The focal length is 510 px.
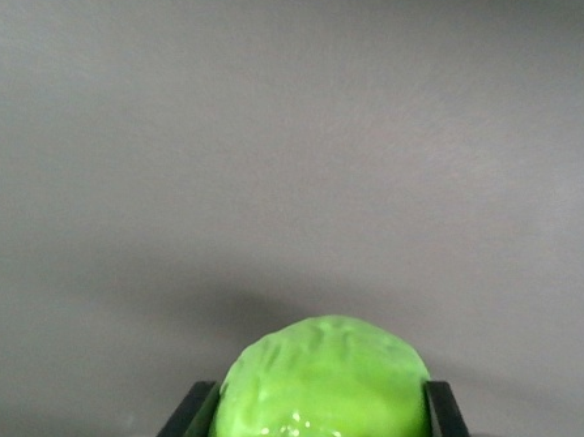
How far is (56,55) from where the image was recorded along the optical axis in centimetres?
32.6

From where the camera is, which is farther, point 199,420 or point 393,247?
point 393,247

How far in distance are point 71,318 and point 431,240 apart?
0.752 feet

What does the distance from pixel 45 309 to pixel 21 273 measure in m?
0.027

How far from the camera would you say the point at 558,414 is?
287mm

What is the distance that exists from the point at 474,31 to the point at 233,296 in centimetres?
21.5

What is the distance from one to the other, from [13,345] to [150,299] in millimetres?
95

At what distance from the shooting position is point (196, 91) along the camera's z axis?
0.314 metres

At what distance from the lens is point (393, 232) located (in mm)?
299

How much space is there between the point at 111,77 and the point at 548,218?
0.907 ft

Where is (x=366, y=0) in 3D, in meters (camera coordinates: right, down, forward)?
(0.044, -0.129, 0.299)

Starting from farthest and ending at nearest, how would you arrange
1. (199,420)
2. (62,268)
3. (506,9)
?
(62,268)
(506,9)
(199,420)

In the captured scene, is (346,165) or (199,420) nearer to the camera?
(199,420)

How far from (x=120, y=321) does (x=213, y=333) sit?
0.059m

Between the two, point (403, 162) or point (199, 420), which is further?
point (403, 162)

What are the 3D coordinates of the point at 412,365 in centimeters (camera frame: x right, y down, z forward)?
(3.7, 4.6, 15.2)

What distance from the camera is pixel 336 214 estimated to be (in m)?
0.304

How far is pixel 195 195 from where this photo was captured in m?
0.316

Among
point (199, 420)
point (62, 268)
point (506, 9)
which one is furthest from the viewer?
point (62, 268)

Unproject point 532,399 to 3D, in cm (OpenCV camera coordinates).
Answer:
(14.5, 11.0, 28.9)

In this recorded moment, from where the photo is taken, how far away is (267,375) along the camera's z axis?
14.2 centimetres

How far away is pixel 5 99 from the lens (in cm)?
33.2

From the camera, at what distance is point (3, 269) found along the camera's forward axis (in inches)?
13.18
